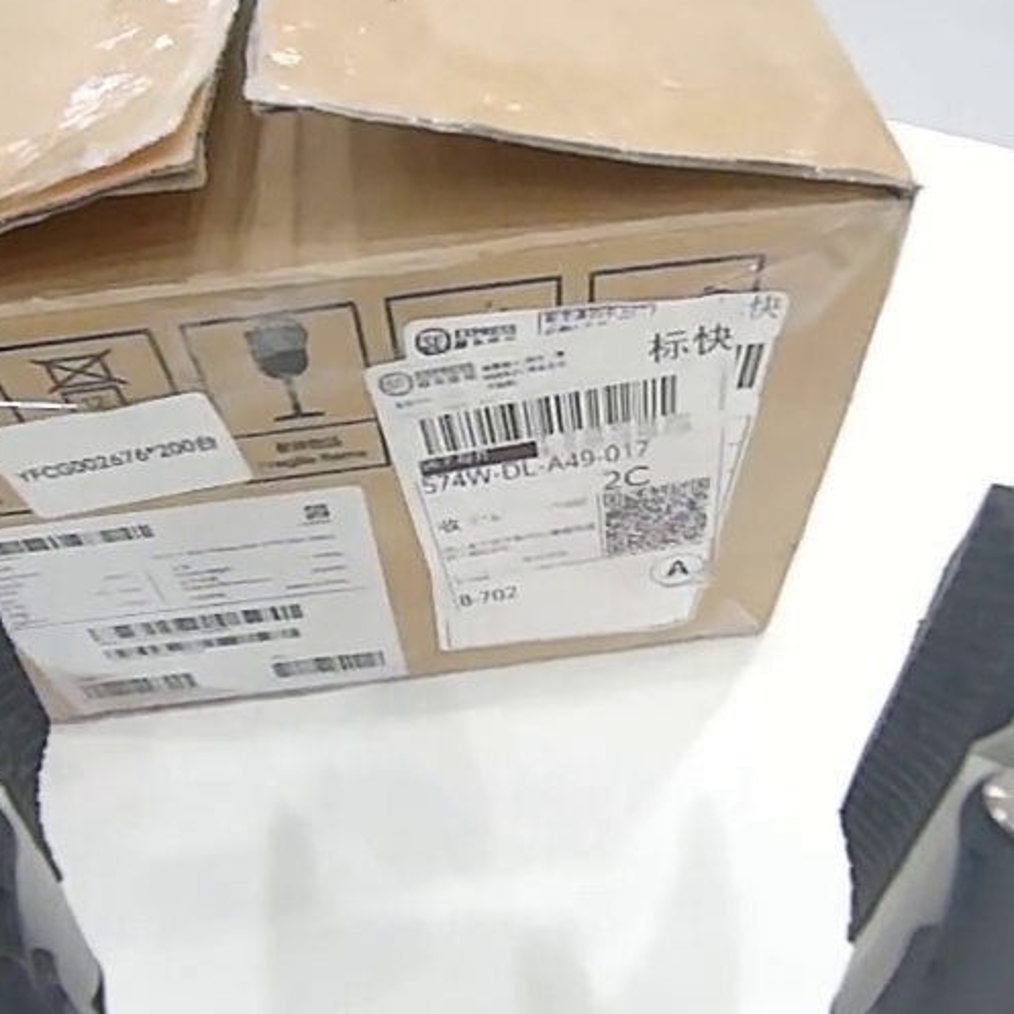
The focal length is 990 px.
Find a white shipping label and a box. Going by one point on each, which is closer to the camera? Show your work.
White shipping label: pixel (164, 447), depth ≈ 21.0 cm
Box: pixel (427, 305), depth ≈ 18.6 cm
Compare the depths: 18.6 < 21.0
Answer: box
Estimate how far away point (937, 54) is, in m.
1.597
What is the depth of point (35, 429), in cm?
20.1
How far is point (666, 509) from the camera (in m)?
0.249
